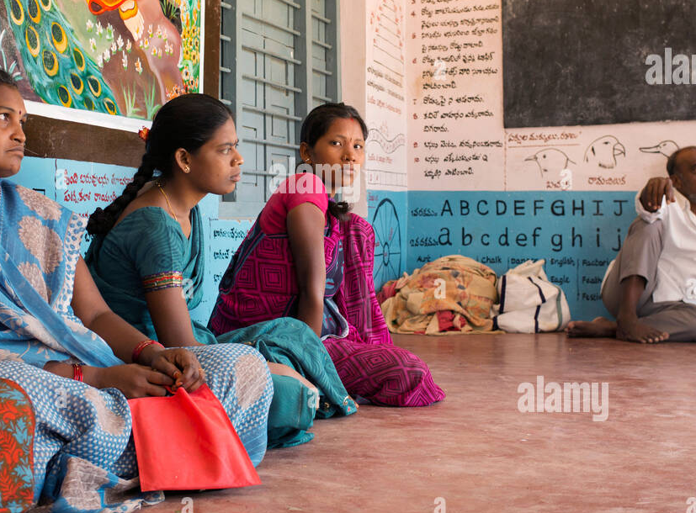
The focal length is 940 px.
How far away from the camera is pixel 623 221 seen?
6294mm

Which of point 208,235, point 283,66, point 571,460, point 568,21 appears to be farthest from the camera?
point 568,21

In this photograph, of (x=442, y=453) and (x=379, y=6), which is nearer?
(x=442, y=453)

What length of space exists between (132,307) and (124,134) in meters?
0.99

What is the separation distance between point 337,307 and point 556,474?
133cm

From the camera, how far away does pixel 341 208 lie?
11.3 feet

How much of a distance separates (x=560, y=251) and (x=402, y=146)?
1.31m

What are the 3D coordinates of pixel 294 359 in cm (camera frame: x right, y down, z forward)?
(-17, 32, 293)

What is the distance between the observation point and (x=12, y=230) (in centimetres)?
235

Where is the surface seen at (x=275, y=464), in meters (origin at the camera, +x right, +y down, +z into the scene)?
(-0.19, 0.55, 2.50)

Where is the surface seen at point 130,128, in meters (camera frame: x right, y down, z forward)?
(-0.82, -0.48, 3.49)

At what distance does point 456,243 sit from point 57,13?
4053 mm

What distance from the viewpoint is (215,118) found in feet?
9.21

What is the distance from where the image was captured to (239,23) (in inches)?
182

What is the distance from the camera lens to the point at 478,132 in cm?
660

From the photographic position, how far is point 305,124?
3.53 meters

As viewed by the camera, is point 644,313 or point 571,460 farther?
point 644,313

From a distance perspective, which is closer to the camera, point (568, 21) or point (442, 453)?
point (442, 453)

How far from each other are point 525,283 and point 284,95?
206 cm

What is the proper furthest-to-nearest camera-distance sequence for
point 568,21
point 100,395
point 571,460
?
point 568,21
point 571,460
point 100,395

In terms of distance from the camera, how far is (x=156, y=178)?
9.52 feet

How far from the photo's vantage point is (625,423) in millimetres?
3054

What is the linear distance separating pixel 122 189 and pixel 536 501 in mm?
2015
